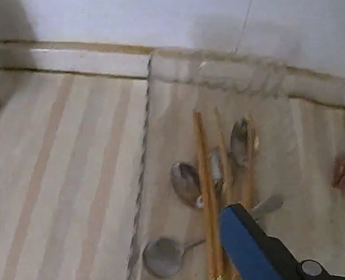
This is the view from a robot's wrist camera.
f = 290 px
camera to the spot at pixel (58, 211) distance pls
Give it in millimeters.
279 millimeters
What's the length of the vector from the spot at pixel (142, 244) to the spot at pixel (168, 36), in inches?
8.8 inches
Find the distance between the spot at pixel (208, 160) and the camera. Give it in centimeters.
31.8 centimeters
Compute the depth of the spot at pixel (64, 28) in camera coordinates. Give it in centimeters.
31.0 centimeters
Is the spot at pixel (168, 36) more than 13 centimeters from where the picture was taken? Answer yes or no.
yes
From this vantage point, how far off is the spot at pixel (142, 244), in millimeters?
275 millimeters
